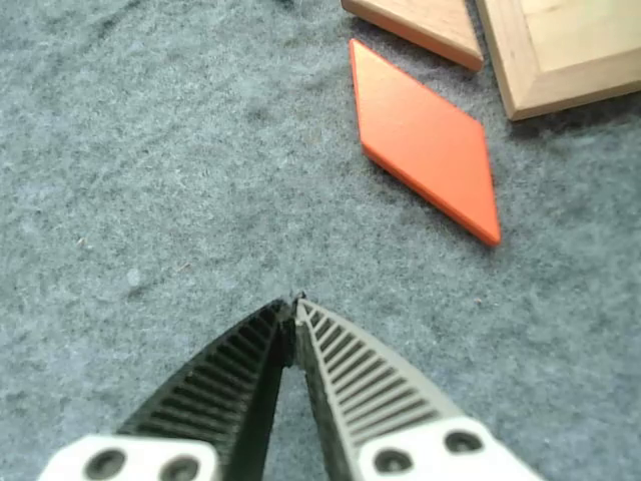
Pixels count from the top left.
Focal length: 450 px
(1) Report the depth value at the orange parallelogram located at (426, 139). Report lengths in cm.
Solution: 13.0 centimeters
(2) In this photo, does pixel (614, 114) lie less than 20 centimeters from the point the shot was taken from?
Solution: yes
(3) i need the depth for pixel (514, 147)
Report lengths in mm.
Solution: 135 millimeters
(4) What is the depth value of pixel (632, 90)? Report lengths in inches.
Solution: 4.9 inches
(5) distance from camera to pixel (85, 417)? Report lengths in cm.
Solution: 14.9 centimeters
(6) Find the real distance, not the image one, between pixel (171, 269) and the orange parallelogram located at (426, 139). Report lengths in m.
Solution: 0.090 meters
